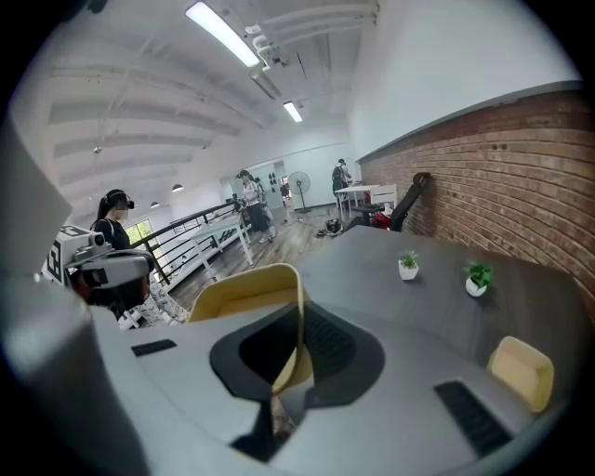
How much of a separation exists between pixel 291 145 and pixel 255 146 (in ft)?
4.710

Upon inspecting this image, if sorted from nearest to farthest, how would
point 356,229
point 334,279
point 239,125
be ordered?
point 334,279 → point 356,229 → point 239,125

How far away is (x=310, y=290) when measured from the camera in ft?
1.444

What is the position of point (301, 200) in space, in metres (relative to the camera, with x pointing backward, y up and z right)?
(-5.143, 1.274, -0.044)

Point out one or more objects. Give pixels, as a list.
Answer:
- open tray [241,290]

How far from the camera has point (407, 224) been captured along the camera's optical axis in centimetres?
173.0

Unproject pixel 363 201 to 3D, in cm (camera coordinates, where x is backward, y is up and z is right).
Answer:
(-437.5, 109.9, 200.7)

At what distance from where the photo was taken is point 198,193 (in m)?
4.959

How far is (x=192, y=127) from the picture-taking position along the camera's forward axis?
2.893 metres

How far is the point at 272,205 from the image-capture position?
5.434 meters

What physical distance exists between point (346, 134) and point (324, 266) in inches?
199.37

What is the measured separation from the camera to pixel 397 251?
1.673 ft

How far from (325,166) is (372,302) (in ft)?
16.234

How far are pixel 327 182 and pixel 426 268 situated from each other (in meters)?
4.802

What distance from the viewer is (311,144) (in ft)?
14.201

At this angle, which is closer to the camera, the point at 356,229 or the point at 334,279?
the point at 334,279

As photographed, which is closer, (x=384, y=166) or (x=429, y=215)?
(x=429, y=215)

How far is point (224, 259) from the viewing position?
2.661 m
